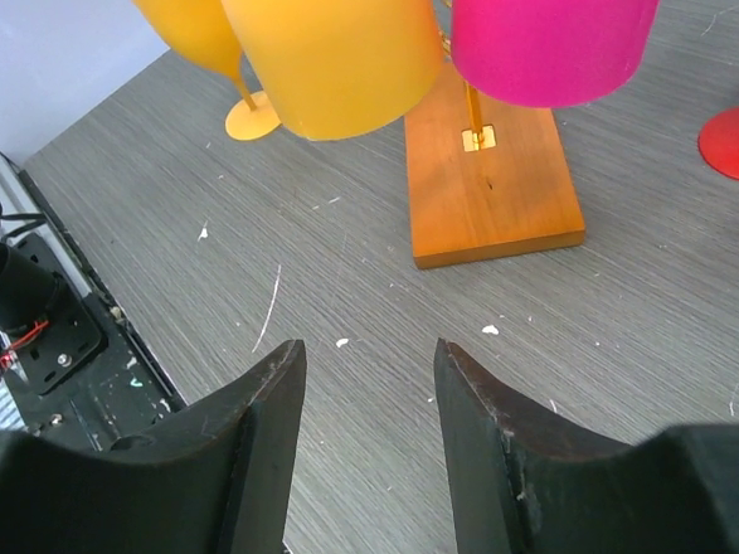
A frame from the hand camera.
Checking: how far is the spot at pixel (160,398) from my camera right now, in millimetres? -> Approx. 383 mm.
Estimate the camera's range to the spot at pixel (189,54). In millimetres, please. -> Approx. 439 mm.
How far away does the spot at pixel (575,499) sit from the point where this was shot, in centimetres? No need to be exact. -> Approx. 5 cm.
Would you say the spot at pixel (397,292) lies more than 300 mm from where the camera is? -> Yes.
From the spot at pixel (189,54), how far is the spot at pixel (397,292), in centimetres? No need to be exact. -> Approx. 28 cm.
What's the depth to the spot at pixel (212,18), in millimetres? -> Approx. 415 mm.
